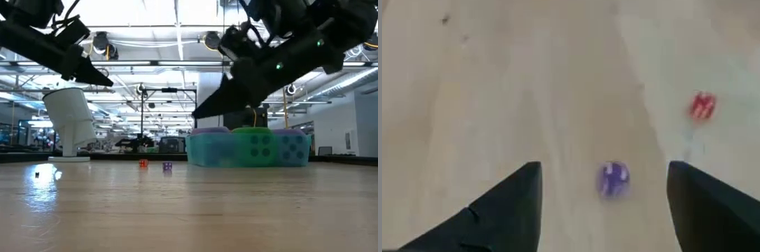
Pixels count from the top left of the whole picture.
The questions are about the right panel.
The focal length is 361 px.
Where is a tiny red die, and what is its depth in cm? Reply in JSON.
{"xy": [703, 106], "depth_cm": 25.4}
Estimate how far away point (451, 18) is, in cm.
28.0
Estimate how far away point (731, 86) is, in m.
0.273
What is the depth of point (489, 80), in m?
0.245
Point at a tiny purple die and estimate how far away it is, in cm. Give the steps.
Position in the image: (614, 178)
Opposite edges: (613, 163), (613, 198)
Size in pixels = 198 − 163 = 35 px
True size ≈ 2.1 cm
Depth = focal length × true size / size in pixels = 361 × 2.1 / 35 = 21.7 cm
